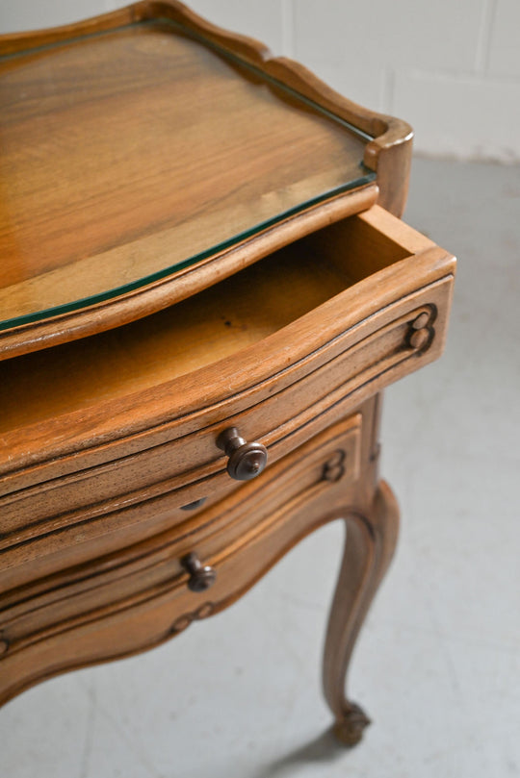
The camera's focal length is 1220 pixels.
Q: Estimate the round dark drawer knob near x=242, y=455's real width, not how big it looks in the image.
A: 2.5 centimetres
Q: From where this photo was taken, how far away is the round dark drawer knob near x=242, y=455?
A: 74.6 centimetres
